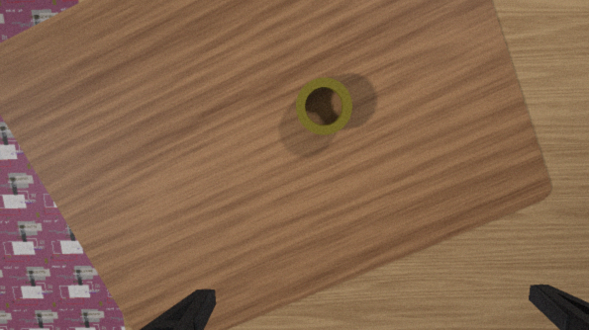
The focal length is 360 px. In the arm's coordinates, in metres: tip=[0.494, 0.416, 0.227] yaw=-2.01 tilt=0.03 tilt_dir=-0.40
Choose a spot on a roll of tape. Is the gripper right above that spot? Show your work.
Roll of tape: pixel (345, 106)
Going straight down, the gripper lands at: (336, 175)
Gap right in the image: about 0.007 m
Gap up in the image: about 0.062 m
Image right, in the arm's axes = (cos(yaw), sin(yaw)) = (cos(-2.01), sin(-2.01)) = (-0.425, -0.905)
Image up, in the arm's axes = (-sin(yaw), cos(yaw)) = (0.905, -0.425)
Move = gap right * image right + gap up * image up = 0.007 * (-0.425, -0.905) + 0.062 * (0.905, -0.425) = (0.053, -0.033) m
Target = tip + move = (0.494, 0.416) + (0.053, -0.033) = (0.547, 0.383) m
Distance to move = sqrt(0.053^2 + (-0.033)^2) = 0.062 m
Lined up (within 0.02 m)? 0.062 >= 0.02, so no
